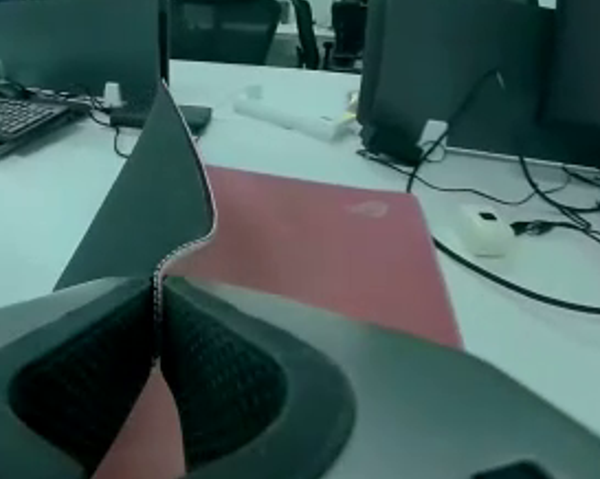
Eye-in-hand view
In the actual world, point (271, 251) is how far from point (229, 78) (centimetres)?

76.2

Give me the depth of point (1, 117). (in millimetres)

372

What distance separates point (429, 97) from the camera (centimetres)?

52.6

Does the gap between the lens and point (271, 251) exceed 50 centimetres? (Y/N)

N.

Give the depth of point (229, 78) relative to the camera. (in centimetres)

90.3

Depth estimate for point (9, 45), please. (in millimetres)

514

